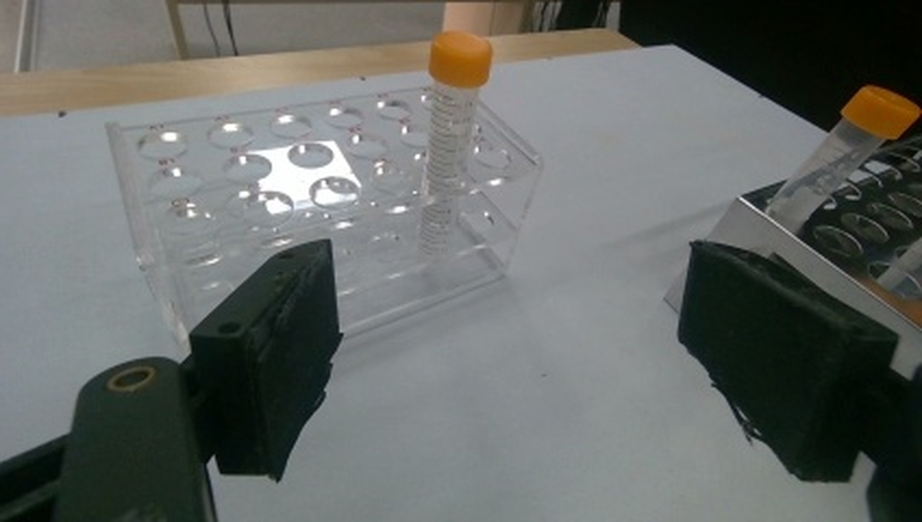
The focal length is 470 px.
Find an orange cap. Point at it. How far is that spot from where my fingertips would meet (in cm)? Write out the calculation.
Where the fingertips would meet: pixel (503, 287), depth ≈ 11.2 cm
Orange cap: pixel (462, 51), depth ≈ 15.2 cm
Forward = object depth - fingertip depth = 15.2 - 11.2 = 4.0 cm
Right of the fingertips ≈ -0.9 cm
Down from the fingertips ≈ -7.4 cm
Total distance = √(forward² + right² + down²) = √(4.0² + (-0.9)² + (-7.4)²) = 8.5 cm
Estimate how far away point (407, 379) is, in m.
0.201
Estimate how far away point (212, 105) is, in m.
0.321
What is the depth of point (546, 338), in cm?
22.9
